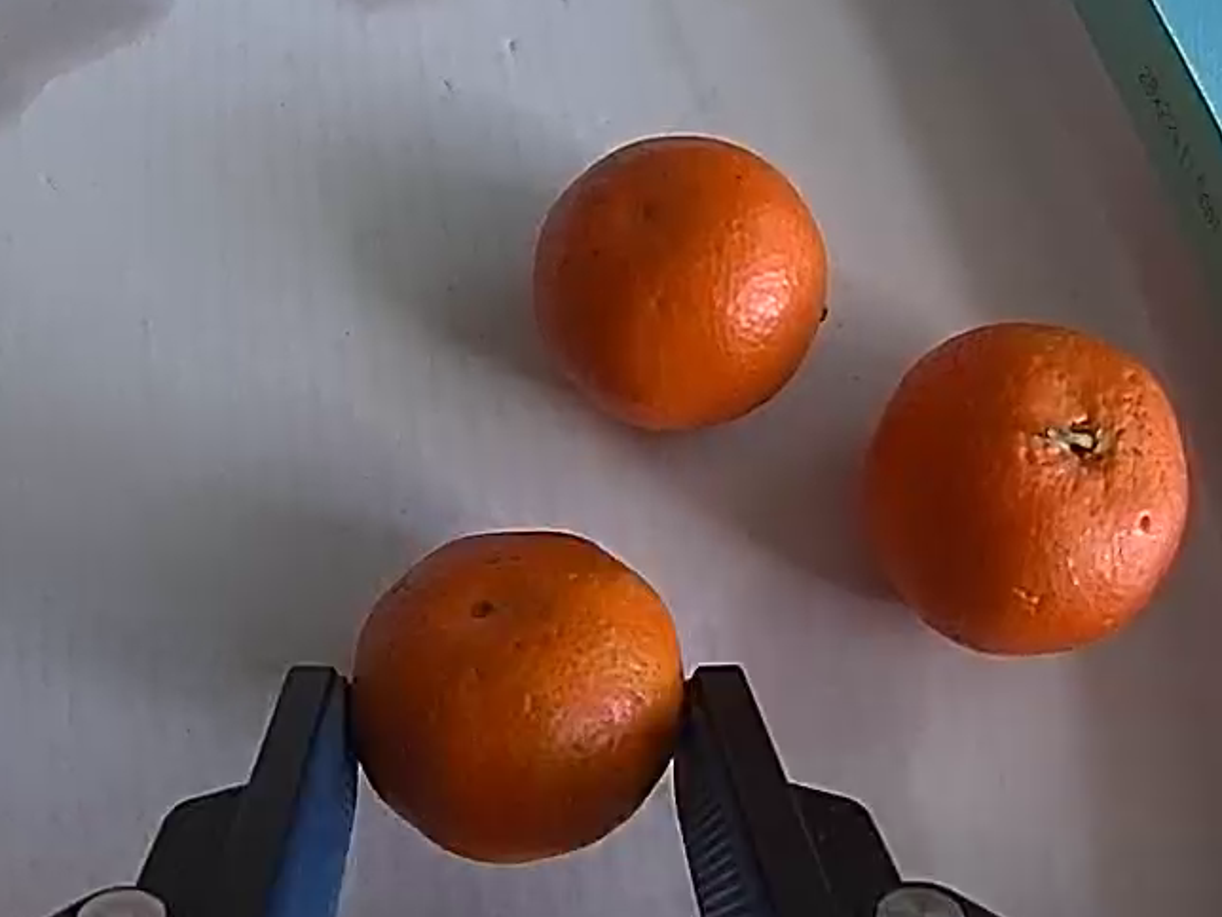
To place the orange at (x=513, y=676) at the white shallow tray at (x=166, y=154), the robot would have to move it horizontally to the left in the image.
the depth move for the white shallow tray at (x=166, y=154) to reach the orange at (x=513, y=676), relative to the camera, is closer
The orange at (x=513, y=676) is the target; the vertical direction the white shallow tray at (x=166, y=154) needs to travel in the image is down.
